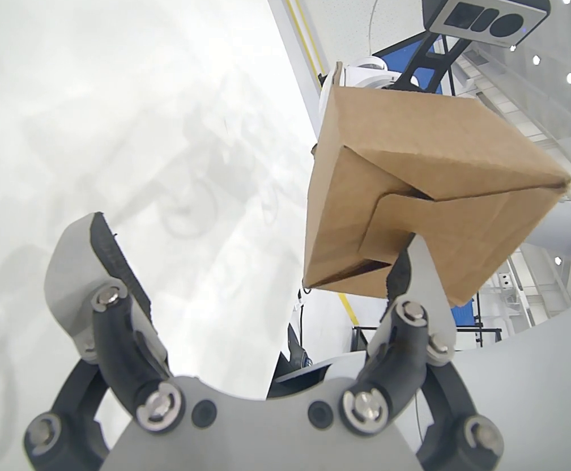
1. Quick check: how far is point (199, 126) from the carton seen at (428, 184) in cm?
27.9
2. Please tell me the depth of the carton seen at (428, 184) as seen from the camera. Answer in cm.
9.6
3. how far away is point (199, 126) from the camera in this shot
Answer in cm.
30.4
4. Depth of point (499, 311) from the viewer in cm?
475.7
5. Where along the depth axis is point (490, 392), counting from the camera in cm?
36.5
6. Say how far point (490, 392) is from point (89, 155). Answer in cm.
52.8
